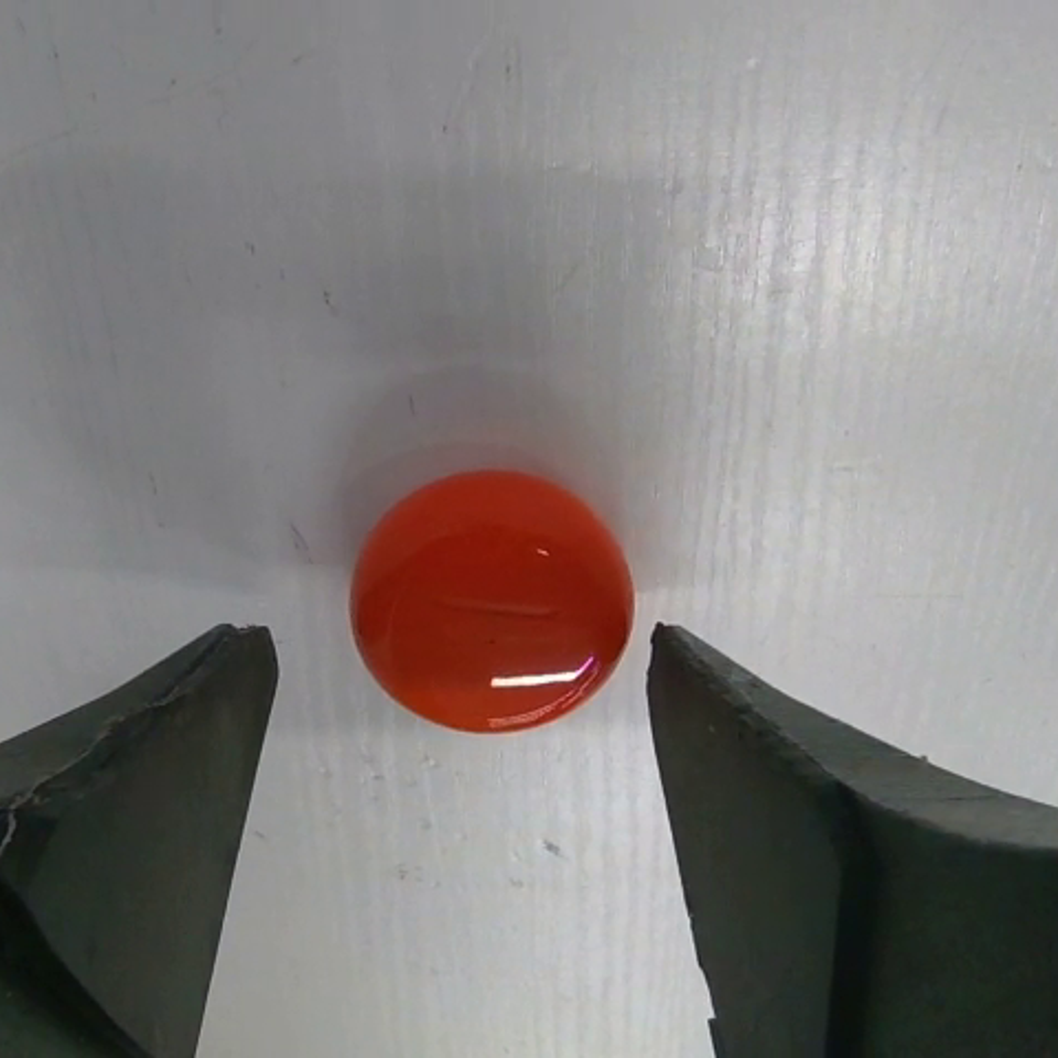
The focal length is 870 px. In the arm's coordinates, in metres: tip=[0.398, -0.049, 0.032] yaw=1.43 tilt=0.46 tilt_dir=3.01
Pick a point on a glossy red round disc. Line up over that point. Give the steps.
Glossy red round disc: at (492, 585)
Spot straight below the gripper: (453, 642)
Gap right in the picture ≈ 0.006 m
Gap up in the picture ≈ 0.013 m
Picture right, in the arm's axes = (cos(yaw), sin(yaw)) = (cos(1.43), sin(1.43)) = (0.140, 0.990)
Picture up, in the arm's axes = (-sin(yaw), cos(yaw)) = (-0.990, 0.140)
Move = gap right · picture right + gap up · picture up = 0.006 · (0.140, 0.990) + 0.013 · (-0.990, 0.140) = (-0.012, 0.008) m
Goal = tip + move = (0.398, -0.049) + (-0.012, 0.008) = (0.386, -0.041) m
Distance to move = √((-0.012)² + 0.008²) = 0.014 m
Already lined up (within 0.02 m)? 0.014 < 0.02, so yes
